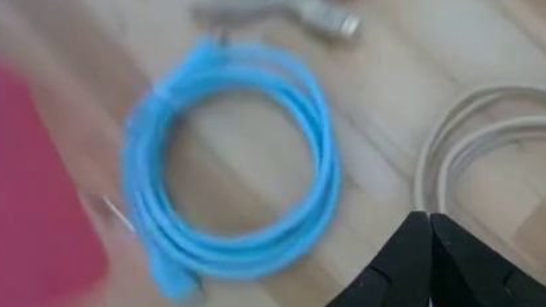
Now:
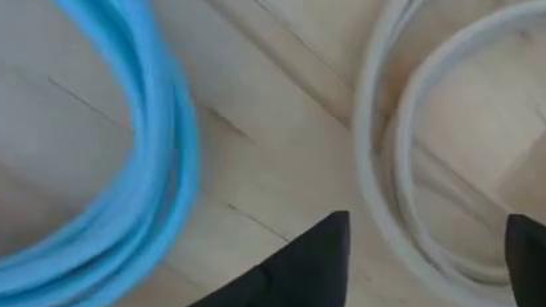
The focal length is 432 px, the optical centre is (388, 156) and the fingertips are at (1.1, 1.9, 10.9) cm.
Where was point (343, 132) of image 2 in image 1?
[412, 191]
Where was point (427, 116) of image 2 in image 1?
[462, 188]
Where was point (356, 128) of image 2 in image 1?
[418, 186]
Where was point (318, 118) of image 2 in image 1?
[398, 182]
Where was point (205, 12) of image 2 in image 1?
[347, 126]
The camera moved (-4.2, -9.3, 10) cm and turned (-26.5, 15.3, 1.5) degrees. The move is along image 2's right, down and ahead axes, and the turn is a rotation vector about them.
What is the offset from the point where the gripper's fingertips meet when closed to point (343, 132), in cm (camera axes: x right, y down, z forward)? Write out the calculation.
Same point in image 1: (412, 191)
Lens distortion: small
Corrected for the turn = (412, 191) rotated by (26.5, -15.3, -1.5) degrees = (289, -19)
Parallax in y = -19 − 132 = -151 px
Pixels from centre = -19 − 156 = -175 px
Depth = (focal length × move down − pixels from centre × move ahead) ÷ parallax = (432 × (-9.3) − (-175) × 10) ÷ (-151) = (-4017.6 − (-1750)) ÷ (-151) = -2267.6 ÷ (-151) = 15.0 cm
Right of the camera = (x − centre x) × depth ÷ focal length = (343 − 388) × 15.0 ÷ 432 = -1.6 cm
Down from the camera = (y − centre y) × depth ÷ focal length = (132 − 156) × 15.0 ÷ 432 = -0.8 cm
Offset = (right, down, depth) − fingertips = (-1.6, -0.8, 15.0) − (1.1, 1.9, 10.9) = (-2.7, -2.7, 4.1) cm
Between the fingers? no
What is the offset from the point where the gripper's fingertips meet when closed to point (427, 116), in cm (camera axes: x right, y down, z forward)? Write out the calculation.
Same point in image 1: (462, 188)
Lens distortion: small
Corrected for the turn = (462, 188) rotated by (26.5, -15.3, -1.5) degrees = (343, -22)
Parallax in y = -22 − 116 = -138 px
Pixels from centre = -22 − 156 = -178 px
Depth = (focal length × move down − pixels from centre × move ahead) ÷ parallax = (432 × (-9.3) − (-178) × 10) ÷ (-138) = (-4017.6 − (-1780)) ÷ (-138) = -2237.6 ÷ (-138) = 16.2 cm
Right of the camera = (x − centre x) × depth ÷ focal length = (427 − 388) × 16.2 ÷ 432 = 1.5 cm
Down from the camera = (y − centre y) × depth ÷ focal length = (116 − 156) × 16.2 ÷ 432 = -1.5 cm
Offset = (right, down, depth) − fingertips = (1.5, -1.5, 16.2) − (1.1, 1.9, 10.9) = (0.4, -3.4, 5.3) cm
Between the fingers? no
